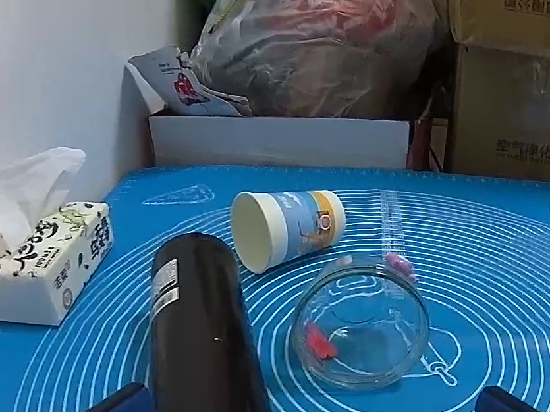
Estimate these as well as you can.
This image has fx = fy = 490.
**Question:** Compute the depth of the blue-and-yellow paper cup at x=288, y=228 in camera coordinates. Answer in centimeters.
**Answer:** 39.8

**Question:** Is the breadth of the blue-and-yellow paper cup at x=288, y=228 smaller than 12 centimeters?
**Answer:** Yes.

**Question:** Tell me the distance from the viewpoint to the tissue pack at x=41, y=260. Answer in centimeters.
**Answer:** 34.2

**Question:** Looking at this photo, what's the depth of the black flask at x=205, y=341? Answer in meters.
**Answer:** 0.256

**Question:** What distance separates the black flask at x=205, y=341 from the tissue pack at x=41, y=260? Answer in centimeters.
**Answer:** 18.3

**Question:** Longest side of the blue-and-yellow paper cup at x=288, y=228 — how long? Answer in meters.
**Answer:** 0.098

